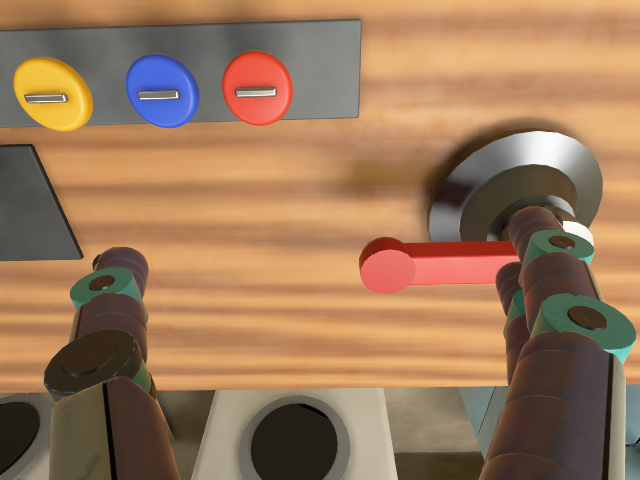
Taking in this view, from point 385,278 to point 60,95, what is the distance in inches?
9.48

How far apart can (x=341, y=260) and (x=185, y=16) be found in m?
0.248

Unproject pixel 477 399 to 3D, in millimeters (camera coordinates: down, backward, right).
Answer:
(642, -1483, 634)

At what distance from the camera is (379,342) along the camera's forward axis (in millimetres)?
448

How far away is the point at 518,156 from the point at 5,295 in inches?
21.20

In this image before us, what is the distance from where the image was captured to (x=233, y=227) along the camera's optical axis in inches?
14.25

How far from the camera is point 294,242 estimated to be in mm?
371

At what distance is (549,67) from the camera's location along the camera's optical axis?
28.4cm

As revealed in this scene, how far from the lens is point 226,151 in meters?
0.321

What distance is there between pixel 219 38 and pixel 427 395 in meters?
1.837

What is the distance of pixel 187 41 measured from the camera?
0.271 m

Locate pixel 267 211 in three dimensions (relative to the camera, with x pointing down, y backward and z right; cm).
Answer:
(-2.7, -35.2, -5.0)

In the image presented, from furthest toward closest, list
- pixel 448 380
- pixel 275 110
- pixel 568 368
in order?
pixel 448 380 > pixel 275 110 > pixel 568 368

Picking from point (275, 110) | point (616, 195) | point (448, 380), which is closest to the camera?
point (275, 110)

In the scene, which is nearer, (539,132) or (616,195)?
(539,132)

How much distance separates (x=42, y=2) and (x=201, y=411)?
1923mm

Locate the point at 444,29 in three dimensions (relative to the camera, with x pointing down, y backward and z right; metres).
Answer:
(-0.155, -0.271, 0.091)

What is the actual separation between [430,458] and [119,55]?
238.4 centimetres

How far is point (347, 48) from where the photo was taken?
273 millimetres

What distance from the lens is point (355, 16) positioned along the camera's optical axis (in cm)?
26.6

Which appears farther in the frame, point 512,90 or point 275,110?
point 512,90

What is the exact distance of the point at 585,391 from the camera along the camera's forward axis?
0.054 m

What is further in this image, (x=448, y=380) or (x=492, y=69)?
(x=448, y=380)
